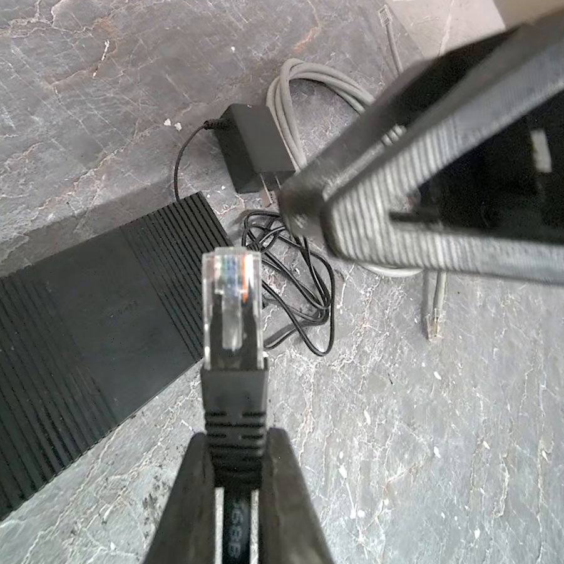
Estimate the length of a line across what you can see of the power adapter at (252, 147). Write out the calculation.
True span ≈ 4.0 cm
Edge pixels: (225, 159), (281, 135)
Span in pixels = sqrt((281 - 225)^2 + (159 - 135)^2) = 61 px
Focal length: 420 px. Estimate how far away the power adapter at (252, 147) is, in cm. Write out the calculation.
Distance from the camera = focal length * true span / span in pixels = 420 * 4.0 / 61 = 27.5 cm
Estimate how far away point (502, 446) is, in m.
0.311
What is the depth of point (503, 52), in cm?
10.2
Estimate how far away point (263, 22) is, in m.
0.386
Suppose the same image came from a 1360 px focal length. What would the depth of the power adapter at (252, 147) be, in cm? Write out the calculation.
Distance from the camera = focal length * true span / span in pixels = 1360 * 4.0 / 61 = 89.2 cm
